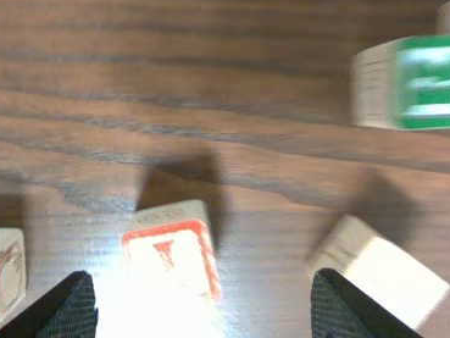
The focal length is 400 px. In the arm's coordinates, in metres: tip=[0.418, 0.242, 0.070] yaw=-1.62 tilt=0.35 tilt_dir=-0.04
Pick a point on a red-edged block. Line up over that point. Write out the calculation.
Red-edged block: at (167, 242)
Spot straight below the gripper: (197, 247)
Error right in the image ≈ -0.010 m
Error up in the image ≈ 0.002 m
Image right, in the arm's axes = (cos(yaw), sin(yaw)) = (cos(-1.62), sin(-1.62)) = (-0.049, -0.999)
Image up, in the arm's axes = (-sin(yaw), cos(yaw)) = (0.999, -0.049)
Move = error right × image right + error up × image up = -0.010 × (-0.049, -0.999) + 0.002 × (0.999, -0.049) = (0.002, 0.010) m
Goal = tip + move = (0.418, 0.242) + (0.002, 0.010) = (0.420, 0.252) m
Distance to move = √(0.002² + 0.010²) = 0.010 m
Lined up to begin with (within 0.02 m)? 0.010 < 0.02, so yes
